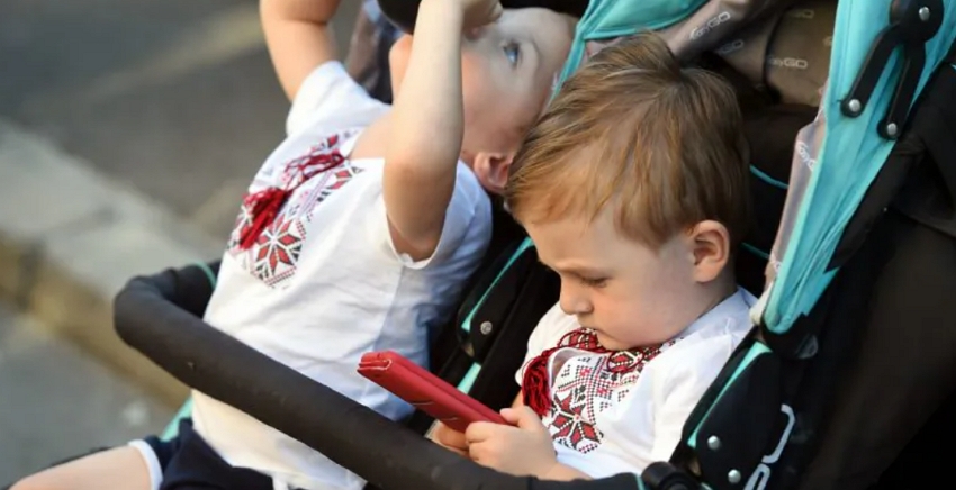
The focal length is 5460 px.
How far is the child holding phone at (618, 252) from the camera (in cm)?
362.5
